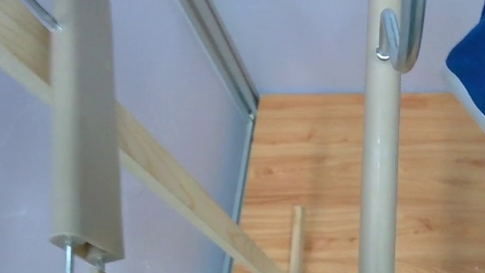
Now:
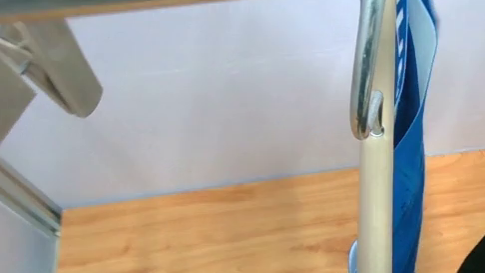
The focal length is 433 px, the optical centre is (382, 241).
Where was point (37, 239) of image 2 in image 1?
[236, 116]
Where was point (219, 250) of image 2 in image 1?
hidden
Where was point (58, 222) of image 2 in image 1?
[255, 105]
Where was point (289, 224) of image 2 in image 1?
[457, 137]
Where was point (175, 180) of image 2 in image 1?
[359, 80]
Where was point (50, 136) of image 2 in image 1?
[274, 20]
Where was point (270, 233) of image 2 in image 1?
[438, 143]
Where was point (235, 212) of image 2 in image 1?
[407, 118]
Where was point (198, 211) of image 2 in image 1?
hidden
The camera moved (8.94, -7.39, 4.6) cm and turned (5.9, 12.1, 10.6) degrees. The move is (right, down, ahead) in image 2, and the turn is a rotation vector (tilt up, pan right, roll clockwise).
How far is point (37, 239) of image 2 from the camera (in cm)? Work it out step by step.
Match in image 1: (236, 116)
Lens distortion: too large to triangulate
Depth ≈ 62.3 cm
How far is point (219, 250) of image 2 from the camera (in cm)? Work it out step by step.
Match in image 1: hidden, so can't triangulate
Depth ≈ 64.5 cm
